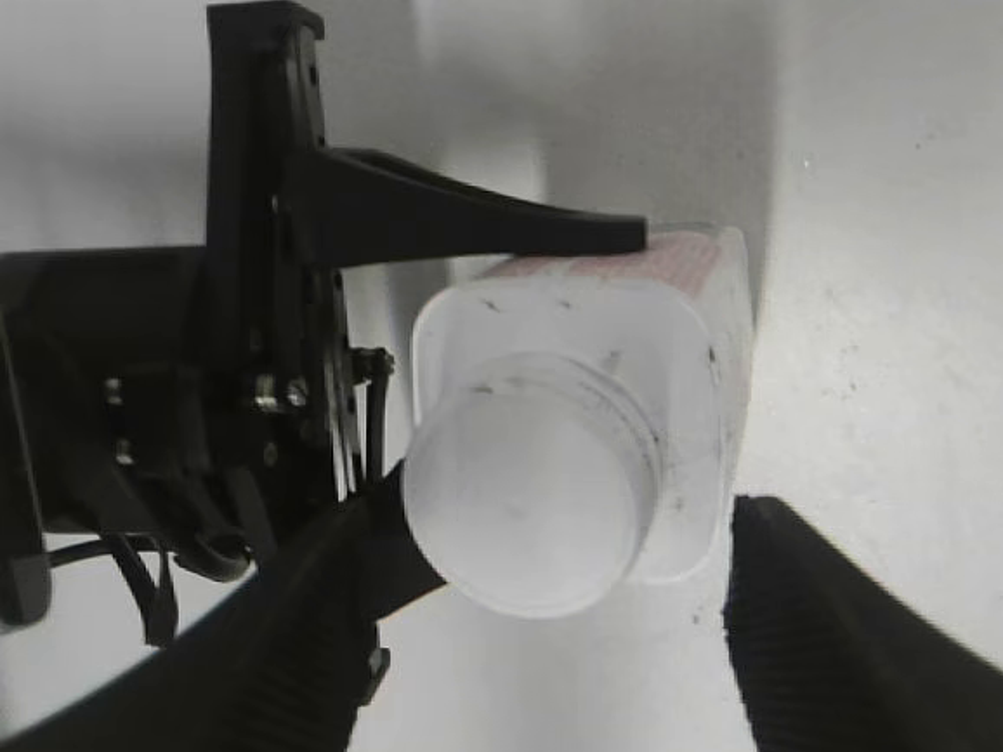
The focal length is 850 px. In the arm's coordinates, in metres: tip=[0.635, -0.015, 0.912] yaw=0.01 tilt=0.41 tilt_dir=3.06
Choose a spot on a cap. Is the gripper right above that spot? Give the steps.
Cap: at (523, 504)
Spot straight below the gripper: (550, 561)
Offset right in the image ≈ -0.004 m
Offset up in the image ≈ 0.008 m
Image right, in the arm's axes = (cos(yaw), sin(yaw)) = (cos(0.01), sin(0.01)) = (1.000, 0.010)
Image up, in the arm's axes = (-sin(yaw), cos(yaw)) = (-0.010, 1.000)
Move = offset right · image right + offset up · image up = -0.004 · (1.000, 0.010) + 0.008 · (-0.010, 1.000) = (-0.004, 0.008) m
New position = tip + move = (0.635, -0.015) + (-0.004, 0.008) = (0.631, -0.007) m
Distance to move = √((-0.004)² + 0.008²) = 0.009 m
Lined up (within 0.02 m)? 0.009 < 0.02, so yes
